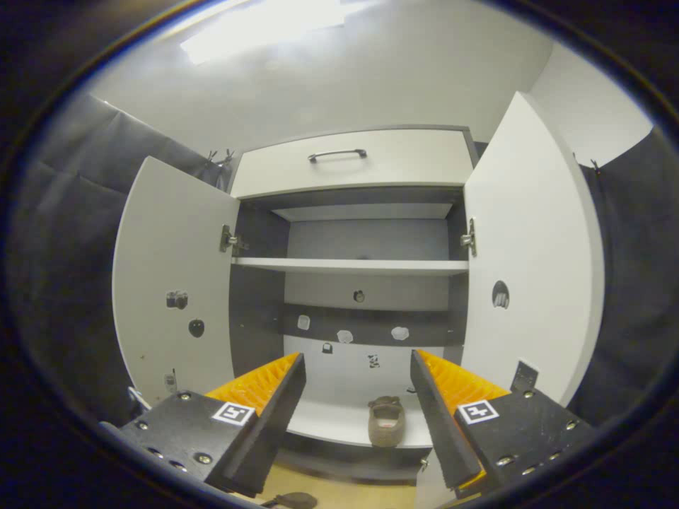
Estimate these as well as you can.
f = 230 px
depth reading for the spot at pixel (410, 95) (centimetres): 107.9
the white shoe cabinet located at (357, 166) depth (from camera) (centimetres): 38.8
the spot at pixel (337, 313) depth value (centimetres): 63.3
